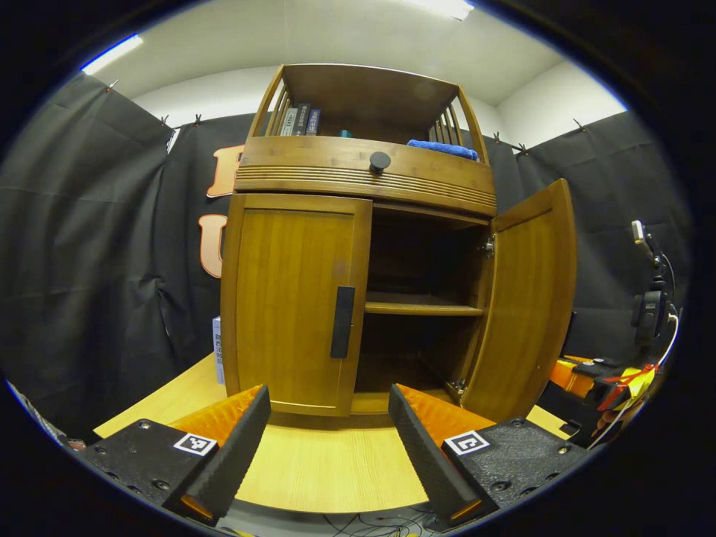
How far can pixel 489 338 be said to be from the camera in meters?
0.433

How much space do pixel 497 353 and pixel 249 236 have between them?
1.827 feet

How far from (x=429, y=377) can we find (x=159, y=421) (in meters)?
0.813

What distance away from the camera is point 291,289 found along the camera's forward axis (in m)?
0.430

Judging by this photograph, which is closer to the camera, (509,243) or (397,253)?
(509,243)

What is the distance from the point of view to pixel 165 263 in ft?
2.880

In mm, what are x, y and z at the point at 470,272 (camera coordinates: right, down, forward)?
(288, 11, 563)

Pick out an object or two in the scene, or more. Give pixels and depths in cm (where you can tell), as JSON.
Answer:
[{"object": "book", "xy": [216, 349]}, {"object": "panel", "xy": [526, 298], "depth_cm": 34.5}, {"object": "light wooden counter", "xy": [333, 470]}, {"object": "blue cloth", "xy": [444, 148], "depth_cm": 47.8}, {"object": "inner shelf", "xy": [422, 304]}, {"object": "stand", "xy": [649, 298]}]

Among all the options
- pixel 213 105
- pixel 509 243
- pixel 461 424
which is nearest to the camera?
pixel 461 424

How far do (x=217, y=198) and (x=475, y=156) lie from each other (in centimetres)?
104.7

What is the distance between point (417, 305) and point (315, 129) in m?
0.644

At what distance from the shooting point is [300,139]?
431mm

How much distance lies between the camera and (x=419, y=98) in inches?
24.91

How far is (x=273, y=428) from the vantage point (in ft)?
1.495

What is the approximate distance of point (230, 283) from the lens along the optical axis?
1.344ft

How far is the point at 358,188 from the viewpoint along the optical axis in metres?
0.437

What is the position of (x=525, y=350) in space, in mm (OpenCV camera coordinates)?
(298, 157, 320)
